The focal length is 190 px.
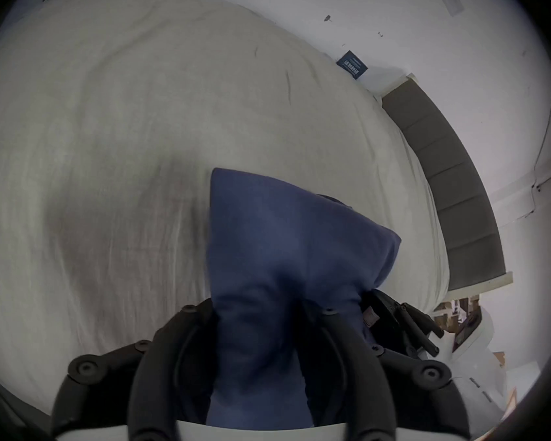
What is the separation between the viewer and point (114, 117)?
9.1 cm

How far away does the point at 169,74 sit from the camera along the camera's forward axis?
12.8 cm

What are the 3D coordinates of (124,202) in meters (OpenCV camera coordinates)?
(-0.094, -0.011, 0.091)

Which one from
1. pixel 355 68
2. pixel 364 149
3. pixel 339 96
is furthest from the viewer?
pixel 355 68

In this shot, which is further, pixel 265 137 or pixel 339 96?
pixel 339 96

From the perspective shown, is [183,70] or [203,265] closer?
[203,265]

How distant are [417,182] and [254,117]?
703mm

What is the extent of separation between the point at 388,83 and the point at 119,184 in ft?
4.68

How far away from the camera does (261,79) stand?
0.692 ft

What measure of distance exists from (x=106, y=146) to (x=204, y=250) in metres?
0.10

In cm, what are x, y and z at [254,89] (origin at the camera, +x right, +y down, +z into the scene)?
(-2.4, -16.4, 19.4)

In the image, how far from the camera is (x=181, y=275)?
103mm

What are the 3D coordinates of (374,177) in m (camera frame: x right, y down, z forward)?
(0.194, -0.084, 0.328)

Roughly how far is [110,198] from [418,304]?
1.848 feet

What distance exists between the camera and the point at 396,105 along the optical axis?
797 millimetres

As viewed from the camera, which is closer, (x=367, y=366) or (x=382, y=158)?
(x=367, y=366)

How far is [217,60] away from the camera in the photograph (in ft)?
0.57

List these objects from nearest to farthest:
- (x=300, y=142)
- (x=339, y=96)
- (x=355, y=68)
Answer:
(x=300, y=142) < (x=339, y=96) < (x=355, y=68)

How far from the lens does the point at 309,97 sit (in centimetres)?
27.5

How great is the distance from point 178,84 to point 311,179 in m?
0.17

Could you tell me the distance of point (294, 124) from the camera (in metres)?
0.22

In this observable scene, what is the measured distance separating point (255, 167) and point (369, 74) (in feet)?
4.06

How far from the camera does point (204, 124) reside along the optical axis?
0.14m
